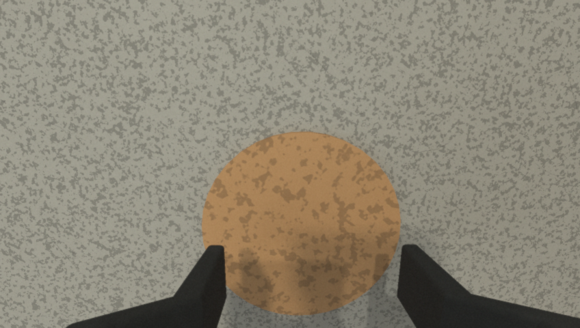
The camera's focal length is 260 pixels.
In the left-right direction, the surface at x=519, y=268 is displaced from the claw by 4.0 inches right.
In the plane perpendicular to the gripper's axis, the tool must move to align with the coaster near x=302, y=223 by 0.1 inches left and 0.3 inches up.
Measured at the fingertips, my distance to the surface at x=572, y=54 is 5.2 inches.
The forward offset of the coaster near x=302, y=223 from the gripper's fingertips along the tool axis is 0.9 inches.
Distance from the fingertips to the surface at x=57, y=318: 5.1 inches.
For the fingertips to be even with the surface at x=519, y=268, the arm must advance 1.1 inches.
